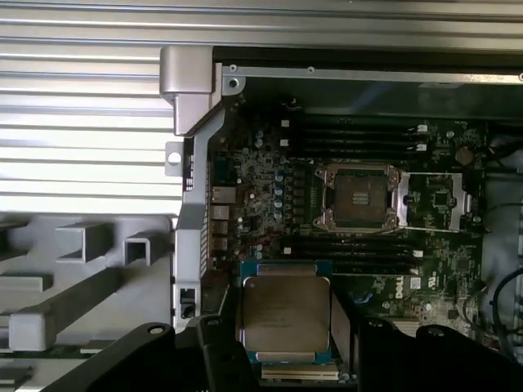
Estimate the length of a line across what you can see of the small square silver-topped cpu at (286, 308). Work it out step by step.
Physical size ≈ 3.8 cm
Opposite edges: (286, 276), (286, 352)
Apparent size = 352 - 276 = 76 px
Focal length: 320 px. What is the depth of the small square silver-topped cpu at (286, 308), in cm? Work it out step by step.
Distance from the camera = focal length * physical size / apparent size = 320 * 3.8 / 76 = 16.0 cm
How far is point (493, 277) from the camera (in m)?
0.38
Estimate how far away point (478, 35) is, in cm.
37.1
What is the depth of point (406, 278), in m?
0.36
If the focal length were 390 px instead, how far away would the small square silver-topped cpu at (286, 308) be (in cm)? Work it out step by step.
Distance from the camera = focal length * physical size / apparent size = 390 * 3.8 / 76 = 19.5 cm
